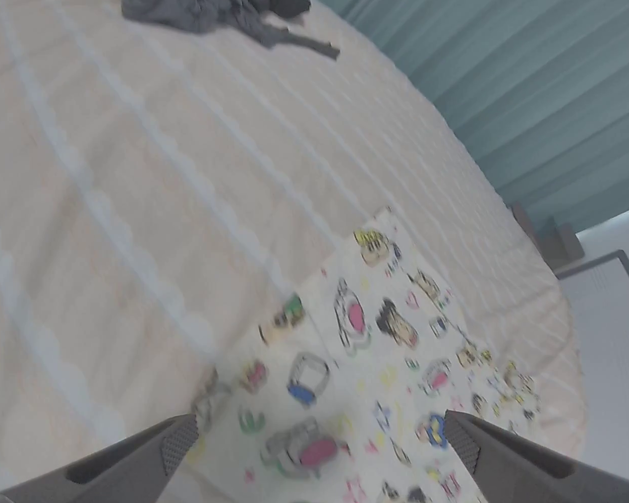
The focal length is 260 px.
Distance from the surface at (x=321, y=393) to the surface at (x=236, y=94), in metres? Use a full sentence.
The vector from the surface at (x=236, y=94) to the surface at (x=321, y=393) has a length of 0.325m.
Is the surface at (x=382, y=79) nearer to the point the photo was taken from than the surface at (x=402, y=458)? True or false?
false
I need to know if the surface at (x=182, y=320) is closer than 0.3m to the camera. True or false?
true
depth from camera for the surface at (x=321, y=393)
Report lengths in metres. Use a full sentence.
The surface at (x=321, y=393) appears at a camera distance of 0.150m.
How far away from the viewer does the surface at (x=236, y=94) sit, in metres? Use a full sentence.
From the viewpoint of this photo, the surface at (x=236, y=94) is 0.287m away.
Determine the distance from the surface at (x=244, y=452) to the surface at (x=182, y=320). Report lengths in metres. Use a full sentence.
The Euclidean distance from the surface at (x=244, y=452) to the surface at (x=182, y=320) measures 0.088m.
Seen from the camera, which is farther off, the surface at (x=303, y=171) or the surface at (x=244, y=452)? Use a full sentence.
Seen from the camera, of the surface at (x=303, y=171) and the surface at (x=244, y=452) the further one is the surface at (x=303, y=171).
